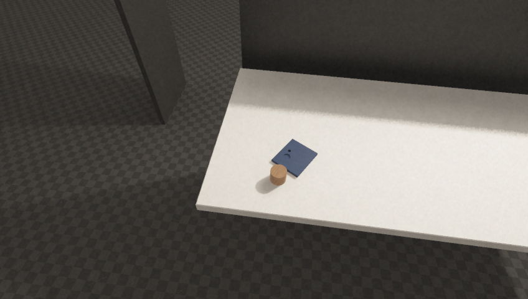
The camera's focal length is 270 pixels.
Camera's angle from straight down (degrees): 40 deg
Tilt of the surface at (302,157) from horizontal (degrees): 0 deg
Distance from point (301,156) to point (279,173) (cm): 10.8 cm
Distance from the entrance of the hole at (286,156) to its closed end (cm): 0.4 cm
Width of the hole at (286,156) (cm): 2.0 cm
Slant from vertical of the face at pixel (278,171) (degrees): 90 deg
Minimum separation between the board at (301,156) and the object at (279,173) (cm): 1.4 cm
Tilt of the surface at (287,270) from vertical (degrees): 90 deg
